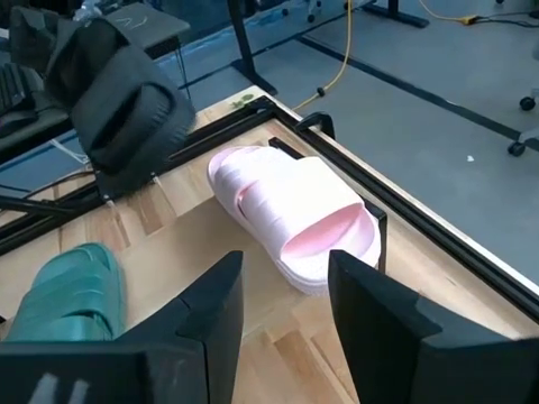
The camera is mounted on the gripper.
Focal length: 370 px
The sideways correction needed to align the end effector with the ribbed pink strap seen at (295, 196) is 25 millimeters to the right.
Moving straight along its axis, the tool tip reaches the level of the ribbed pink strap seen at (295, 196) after 219 millimeters.
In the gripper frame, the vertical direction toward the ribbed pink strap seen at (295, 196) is down.
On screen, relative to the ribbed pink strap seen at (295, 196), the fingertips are lower.
